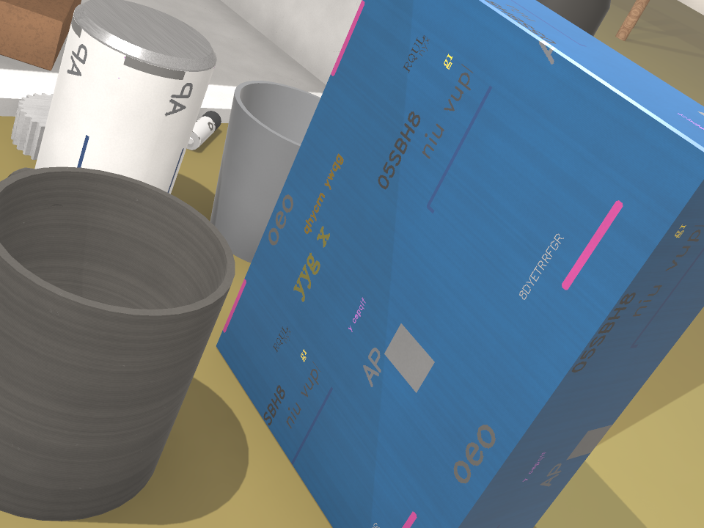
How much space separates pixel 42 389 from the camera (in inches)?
10.19

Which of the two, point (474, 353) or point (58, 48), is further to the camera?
point (58, 48)

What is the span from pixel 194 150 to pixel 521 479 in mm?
369

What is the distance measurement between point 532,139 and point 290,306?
14.3cm

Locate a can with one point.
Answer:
(127,92)

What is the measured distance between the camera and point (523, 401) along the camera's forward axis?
267mm

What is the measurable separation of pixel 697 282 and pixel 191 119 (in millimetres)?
271

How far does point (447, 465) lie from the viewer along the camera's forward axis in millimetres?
292

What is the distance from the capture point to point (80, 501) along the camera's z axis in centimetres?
29.1

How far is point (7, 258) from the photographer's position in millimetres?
245

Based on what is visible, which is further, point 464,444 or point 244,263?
point 244,263

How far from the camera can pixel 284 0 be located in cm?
80.4

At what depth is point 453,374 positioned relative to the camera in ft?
0.950

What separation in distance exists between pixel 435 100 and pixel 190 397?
176mm

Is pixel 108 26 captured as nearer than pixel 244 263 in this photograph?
Yes

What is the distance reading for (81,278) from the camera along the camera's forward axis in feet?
1.090

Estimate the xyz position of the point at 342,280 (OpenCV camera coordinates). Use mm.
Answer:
(-4, 7, 334)

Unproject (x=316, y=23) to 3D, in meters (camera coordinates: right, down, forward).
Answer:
(-0.034, -0.229, 0.779)
